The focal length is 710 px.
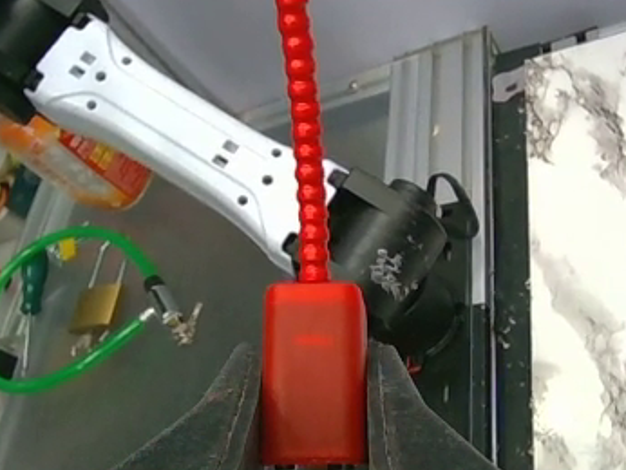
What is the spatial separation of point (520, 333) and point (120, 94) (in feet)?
0.974

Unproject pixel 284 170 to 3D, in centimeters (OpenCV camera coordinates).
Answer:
(-1.6, -3.6, 40.9)

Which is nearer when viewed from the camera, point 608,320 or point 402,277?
point 402,277

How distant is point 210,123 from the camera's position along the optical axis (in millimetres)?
422

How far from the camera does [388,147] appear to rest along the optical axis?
0.627 metres

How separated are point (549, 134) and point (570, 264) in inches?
4.72

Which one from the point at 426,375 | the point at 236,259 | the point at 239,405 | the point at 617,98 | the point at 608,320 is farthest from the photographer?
the point at 236,259

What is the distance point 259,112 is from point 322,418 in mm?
660

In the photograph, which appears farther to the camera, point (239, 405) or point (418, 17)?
point (418, 17)

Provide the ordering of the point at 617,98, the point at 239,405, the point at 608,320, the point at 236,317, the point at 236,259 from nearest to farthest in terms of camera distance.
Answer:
1. the point at 239,405
2. the point at 608,320
3. the point at 617,98
4. the point at 236,317
5. the point at 236,259

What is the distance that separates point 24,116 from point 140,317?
249 millimetres

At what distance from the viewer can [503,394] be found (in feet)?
1.491

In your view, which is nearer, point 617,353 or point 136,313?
point 617,353

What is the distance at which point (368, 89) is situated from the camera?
26.84 inches

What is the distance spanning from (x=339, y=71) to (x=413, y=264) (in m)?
0.352

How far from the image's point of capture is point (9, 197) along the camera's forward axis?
2.295 meters

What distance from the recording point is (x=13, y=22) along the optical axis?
434 mm

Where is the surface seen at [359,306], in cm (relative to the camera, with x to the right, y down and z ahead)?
(0.8, 1.3, 12.5)

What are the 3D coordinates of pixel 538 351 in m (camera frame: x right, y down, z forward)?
(0.147, 0.076, 0.453)

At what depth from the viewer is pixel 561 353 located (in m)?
0.444

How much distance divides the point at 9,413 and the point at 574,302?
0.556 metres

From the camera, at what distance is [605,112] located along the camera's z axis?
0.525 meters

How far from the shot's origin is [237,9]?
2.170 feet
